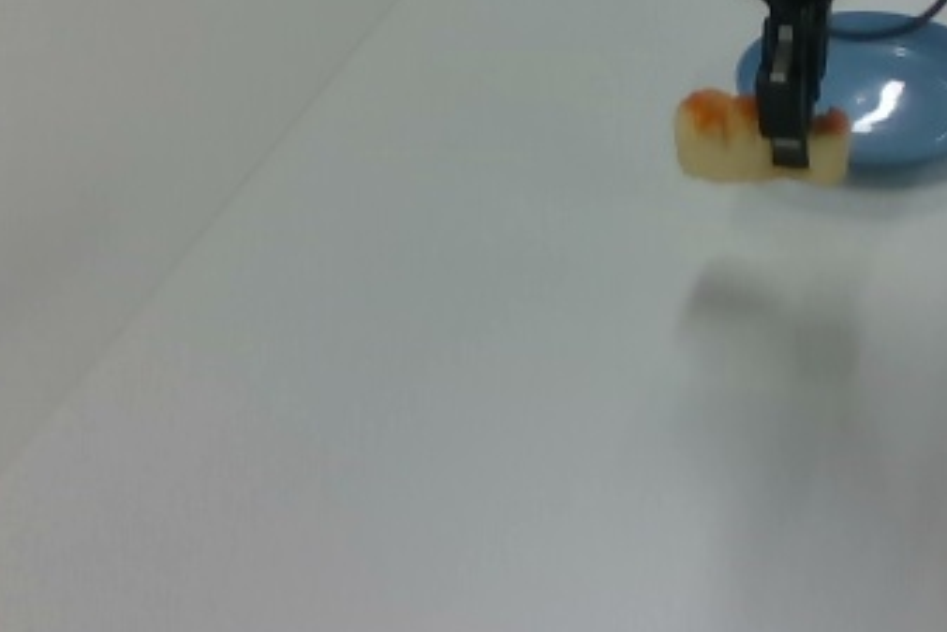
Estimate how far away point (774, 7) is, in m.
0.99
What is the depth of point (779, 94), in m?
0.99
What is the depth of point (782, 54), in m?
0.99
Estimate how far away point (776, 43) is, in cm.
99.4
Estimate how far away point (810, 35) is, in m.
1.01
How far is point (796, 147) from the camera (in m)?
1.05
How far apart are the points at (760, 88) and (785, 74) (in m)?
0.02
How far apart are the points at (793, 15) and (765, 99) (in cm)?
5.1
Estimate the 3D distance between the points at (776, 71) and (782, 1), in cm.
4.0
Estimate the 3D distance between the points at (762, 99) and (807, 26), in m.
0.05
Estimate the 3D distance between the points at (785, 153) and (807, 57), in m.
0.07
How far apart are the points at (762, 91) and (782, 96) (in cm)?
1.2
